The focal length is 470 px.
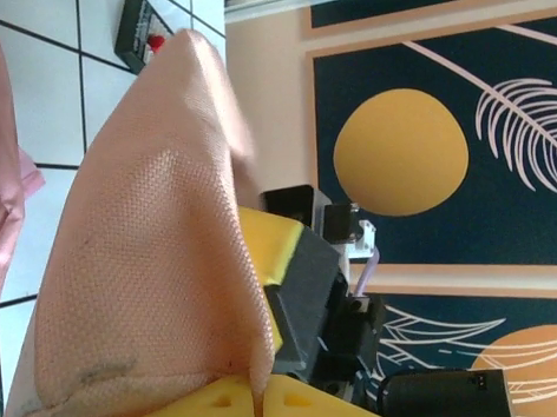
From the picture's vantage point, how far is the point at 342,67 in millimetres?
694

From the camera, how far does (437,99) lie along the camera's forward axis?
65.7 centimetres

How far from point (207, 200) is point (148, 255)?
0.017m

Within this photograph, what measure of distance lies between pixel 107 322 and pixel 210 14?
24.27 inches

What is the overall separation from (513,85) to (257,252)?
1.897 feet

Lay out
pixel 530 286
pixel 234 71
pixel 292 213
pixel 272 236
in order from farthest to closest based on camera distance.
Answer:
1. pixel 234 71
2. pixel 530 286
3. pixel 292 213
4. pixel 272 236

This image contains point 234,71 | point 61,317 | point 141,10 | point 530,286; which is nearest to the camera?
point 61,317

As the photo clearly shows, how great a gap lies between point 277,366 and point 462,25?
1.998 ft

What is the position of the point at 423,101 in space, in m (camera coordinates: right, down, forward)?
(0.197, -0.146, 0.663)

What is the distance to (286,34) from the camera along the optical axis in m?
0.718

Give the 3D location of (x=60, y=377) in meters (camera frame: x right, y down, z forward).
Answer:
(-0.038, 0.030, 0.078)

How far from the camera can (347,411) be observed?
7.5cm

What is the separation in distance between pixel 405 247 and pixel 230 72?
1.237ft

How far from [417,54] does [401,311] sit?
0.358 metres

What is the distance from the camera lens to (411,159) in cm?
66.8

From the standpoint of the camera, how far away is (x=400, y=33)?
0.670 m

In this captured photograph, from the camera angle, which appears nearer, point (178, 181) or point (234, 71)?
point (178, 181)

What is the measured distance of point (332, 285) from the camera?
207 millimetres

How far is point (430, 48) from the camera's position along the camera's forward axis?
25.95 inches

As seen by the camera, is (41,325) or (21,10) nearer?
(41,325)

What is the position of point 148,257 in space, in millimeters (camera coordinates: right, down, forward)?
(-26, 10, 91)

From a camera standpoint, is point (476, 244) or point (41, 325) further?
point (476, 244)

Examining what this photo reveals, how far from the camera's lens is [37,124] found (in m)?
0.347
